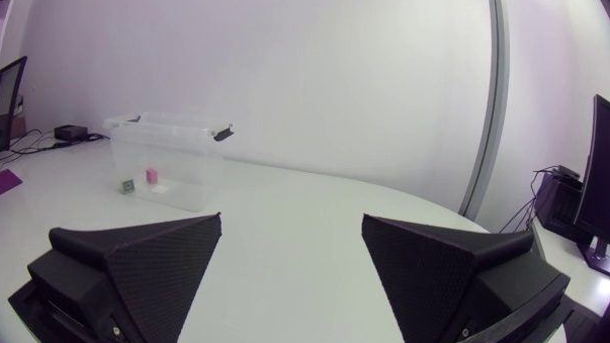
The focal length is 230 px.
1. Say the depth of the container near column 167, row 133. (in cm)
36.4 cm
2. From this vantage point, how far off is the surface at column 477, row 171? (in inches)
23.0 in
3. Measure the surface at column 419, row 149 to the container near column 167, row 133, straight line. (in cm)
78.1 cm
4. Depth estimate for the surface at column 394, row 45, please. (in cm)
64.0 cm
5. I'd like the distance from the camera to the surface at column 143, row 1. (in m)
0.575 m
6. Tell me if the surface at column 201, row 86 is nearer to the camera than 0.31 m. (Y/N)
N
